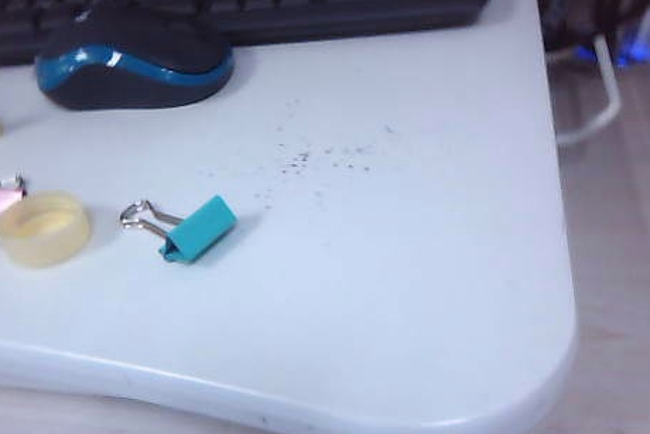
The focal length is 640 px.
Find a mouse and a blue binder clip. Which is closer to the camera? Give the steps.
Mouse: pixel (120, 57), depth ≈ 29.8 cm
Blue binder clip: pixel (195, 233), depth ≈ 22.3 cm
Depths: 22.3 < 29.8
Closer to the camera: blue binder clip
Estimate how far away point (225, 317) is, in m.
0.206
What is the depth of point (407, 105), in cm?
28.4
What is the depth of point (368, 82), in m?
0.303
